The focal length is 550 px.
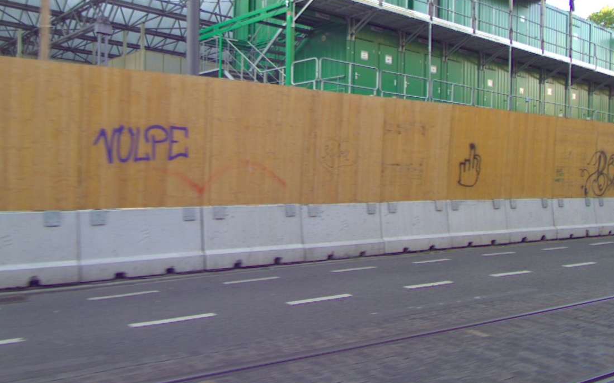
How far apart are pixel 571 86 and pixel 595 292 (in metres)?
22.3

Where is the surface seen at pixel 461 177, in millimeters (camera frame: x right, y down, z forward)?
(3370, -315, 12901)

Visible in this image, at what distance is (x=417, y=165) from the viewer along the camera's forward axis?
1204cm

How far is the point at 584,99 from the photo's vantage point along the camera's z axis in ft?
94.8

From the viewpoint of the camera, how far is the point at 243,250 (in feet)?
30.1

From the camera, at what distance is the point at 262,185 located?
9.52 m

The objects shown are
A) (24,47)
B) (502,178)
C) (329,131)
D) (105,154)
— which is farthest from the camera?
(24,47)

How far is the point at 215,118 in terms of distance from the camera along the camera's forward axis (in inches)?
346

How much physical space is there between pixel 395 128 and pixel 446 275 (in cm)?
362

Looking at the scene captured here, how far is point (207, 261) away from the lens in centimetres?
868

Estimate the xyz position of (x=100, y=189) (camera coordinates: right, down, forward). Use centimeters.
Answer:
(-303, -3, 775)

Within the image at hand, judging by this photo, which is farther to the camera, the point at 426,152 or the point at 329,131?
the point at 426,152

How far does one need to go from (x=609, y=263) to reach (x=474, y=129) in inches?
154

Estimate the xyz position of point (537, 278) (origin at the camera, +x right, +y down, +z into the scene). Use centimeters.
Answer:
(334, 122, 880)

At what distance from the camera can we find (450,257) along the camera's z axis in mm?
10558

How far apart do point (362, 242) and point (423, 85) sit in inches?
332

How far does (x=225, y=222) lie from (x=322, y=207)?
214 centimetres

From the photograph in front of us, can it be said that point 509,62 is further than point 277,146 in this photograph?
Yes

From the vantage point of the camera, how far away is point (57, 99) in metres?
7.24

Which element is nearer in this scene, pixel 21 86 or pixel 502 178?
pixel 21 86

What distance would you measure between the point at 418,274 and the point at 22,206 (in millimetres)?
5851

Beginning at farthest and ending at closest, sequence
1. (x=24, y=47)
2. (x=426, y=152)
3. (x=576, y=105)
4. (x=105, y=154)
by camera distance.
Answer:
(x=576, y=105), (x=24, y=47), (x=426, y=152), (x=105, y=154)

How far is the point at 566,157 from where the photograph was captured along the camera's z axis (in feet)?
50.9
